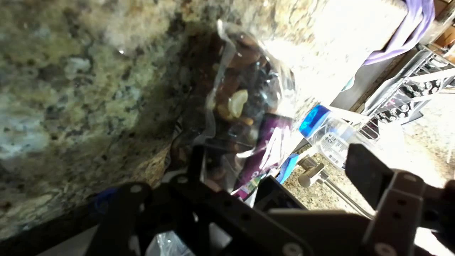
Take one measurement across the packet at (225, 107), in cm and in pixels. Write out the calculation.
Physical span ≈ 7.5 cm
Opposite edges: (189, 96), (291, 128)
Apparent span = √((291 - 189)² + (128 - 96)²) = 107 px
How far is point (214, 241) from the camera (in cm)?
10.2
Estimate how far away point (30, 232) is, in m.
0.176
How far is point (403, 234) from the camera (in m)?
0.076
